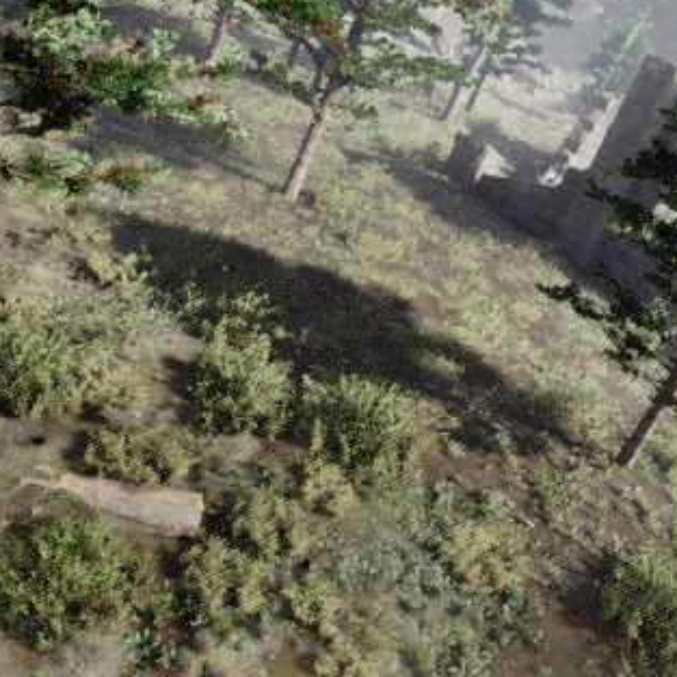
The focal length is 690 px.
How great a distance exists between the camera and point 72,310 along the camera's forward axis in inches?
396

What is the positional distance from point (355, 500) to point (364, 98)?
2436 cm

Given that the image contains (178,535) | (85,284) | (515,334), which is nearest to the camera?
(178,535)

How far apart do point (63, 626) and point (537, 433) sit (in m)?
8.40

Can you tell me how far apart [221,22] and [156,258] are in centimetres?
1548

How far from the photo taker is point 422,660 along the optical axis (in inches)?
277

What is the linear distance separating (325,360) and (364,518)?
10.9 ft

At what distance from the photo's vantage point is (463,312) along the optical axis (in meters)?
14.2

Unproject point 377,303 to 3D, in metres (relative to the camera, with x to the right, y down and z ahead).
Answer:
(0.80, -0.72, 13.94)

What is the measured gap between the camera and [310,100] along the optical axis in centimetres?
1655

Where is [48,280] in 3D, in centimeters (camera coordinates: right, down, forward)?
(-435, -90, 1056)

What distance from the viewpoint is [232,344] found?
10735 mm

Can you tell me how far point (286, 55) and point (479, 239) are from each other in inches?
740

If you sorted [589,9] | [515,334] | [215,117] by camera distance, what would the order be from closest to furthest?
[215,117], [515,334], [589,9]

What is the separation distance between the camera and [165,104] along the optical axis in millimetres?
8933

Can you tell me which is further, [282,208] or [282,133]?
[282,133]

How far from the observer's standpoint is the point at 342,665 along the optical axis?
664 centimetres

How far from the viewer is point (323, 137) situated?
2355 centimetres

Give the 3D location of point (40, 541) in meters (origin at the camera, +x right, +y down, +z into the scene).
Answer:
(-2.78, 1.89, 6.60)

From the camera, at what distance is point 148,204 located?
14.3 metres

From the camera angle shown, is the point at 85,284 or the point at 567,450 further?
the point at 567,450

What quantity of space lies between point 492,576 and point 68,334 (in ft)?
21.0
